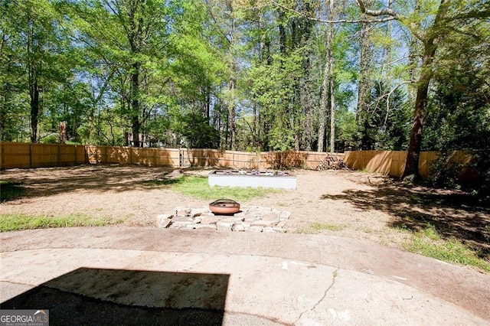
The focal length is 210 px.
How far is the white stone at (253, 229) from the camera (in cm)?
395.0
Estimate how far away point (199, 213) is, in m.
4.594
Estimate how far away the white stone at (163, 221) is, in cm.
408.6
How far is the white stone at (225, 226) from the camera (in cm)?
401.2
